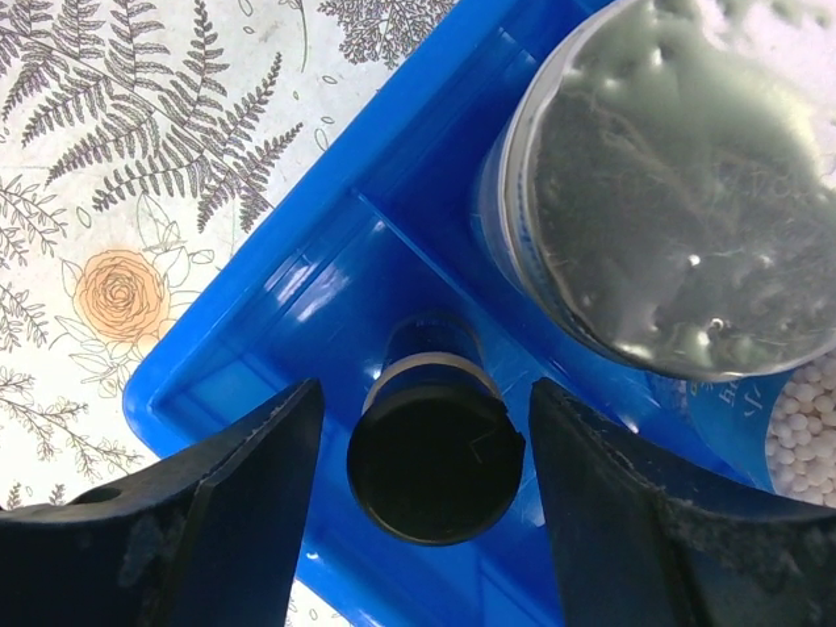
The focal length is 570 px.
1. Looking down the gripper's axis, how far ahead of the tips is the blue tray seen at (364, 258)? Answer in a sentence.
The approach-axis offset between the TCP and the blue tray seen at (364, 258) is 8.4 cm.
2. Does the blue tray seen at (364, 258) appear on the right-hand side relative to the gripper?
no
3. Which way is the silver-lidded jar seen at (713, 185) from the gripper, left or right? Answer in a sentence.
Relative to the end effector, the silver-lidded jar seen at (713, 185) falls on the right.
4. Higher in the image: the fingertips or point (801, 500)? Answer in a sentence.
The fingertips are higher in the image.
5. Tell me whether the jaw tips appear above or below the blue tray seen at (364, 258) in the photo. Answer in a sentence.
The jaw tips appear below the blue tray seen at (364, 258) in the photo.
